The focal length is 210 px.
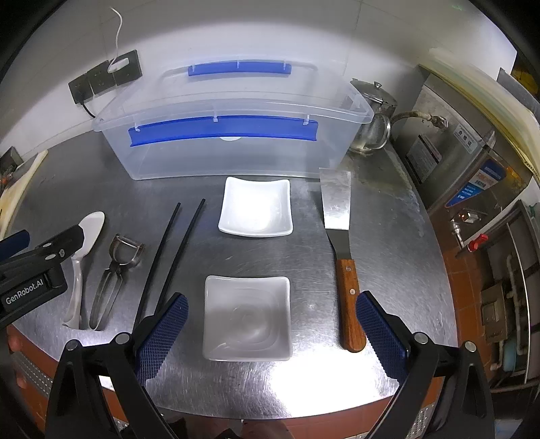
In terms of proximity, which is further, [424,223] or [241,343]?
[424,223]

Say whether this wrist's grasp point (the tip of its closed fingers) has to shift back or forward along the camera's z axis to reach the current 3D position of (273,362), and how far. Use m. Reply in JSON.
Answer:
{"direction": "forward", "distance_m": 0.061}

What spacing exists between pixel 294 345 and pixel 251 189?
205 mm

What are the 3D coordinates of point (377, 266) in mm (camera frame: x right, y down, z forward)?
(149, 46, 253)

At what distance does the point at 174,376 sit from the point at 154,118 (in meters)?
0.303

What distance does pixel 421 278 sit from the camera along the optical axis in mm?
246

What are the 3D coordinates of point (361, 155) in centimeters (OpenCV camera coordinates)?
(18.6, -15.5, 36.5)

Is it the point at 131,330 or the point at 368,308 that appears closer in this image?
the point at 368,308

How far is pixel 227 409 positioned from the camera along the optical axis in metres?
0.159

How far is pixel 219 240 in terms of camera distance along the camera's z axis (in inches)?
10.10

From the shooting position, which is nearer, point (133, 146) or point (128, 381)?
point (128, 381)

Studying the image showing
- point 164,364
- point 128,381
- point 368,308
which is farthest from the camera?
point 164,364

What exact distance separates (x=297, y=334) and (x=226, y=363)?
0.084 m

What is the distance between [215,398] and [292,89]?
0.598 meters

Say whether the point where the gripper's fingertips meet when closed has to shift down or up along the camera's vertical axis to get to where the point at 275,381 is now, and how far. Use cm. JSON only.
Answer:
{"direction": "down", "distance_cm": 12.1}

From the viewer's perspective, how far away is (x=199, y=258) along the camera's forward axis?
0.800ft

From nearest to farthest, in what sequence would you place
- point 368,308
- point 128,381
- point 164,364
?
point 128,381, point 368,308, point 164,364

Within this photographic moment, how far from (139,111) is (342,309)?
343 millimetres

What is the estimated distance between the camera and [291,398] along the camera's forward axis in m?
0.170

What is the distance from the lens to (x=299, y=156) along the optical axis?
0.919ft

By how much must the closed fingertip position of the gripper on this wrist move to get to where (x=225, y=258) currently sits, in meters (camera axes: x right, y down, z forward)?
(-0.052, -0.006, 0.118)

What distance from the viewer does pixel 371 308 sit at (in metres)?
0.086

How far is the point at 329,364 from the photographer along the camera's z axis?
0.191m

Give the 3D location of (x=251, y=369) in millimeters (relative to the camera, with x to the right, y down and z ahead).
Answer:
(-18, 145, 186)

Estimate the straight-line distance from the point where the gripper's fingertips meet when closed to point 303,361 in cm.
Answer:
12.6

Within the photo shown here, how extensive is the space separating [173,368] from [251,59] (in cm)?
57.1

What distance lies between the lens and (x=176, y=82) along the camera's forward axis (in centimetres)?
37.4
